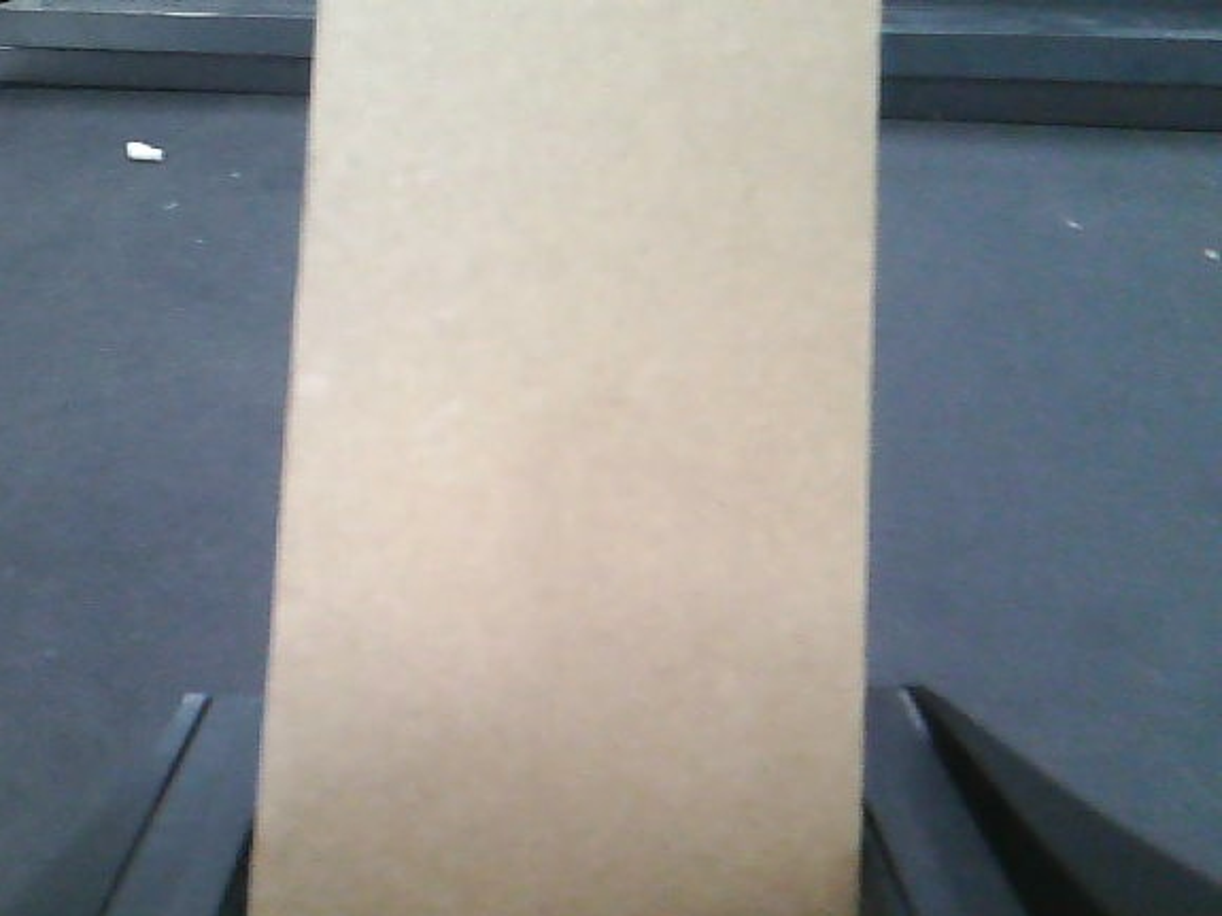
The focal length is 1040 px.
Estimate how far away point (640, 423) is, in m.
0.086
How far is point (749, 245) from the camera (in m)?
0.088
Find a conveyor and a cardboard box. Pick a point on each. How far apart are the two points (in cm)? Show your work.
Conveyor: pixel (56, 470), depth ≈ 66.2 cm
Cardboard box: pixel (574, 489), depth ≈ 8.6 cm
Gap across the image ≈ 30.7 cm
Depth gap = 66.2 − 8.6 = 57.6 cm
Distance = √(gap across the image² + depth gap²) = √(30.7² + 57.6²) = 65.3 cm
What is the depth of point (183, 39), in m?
1.085
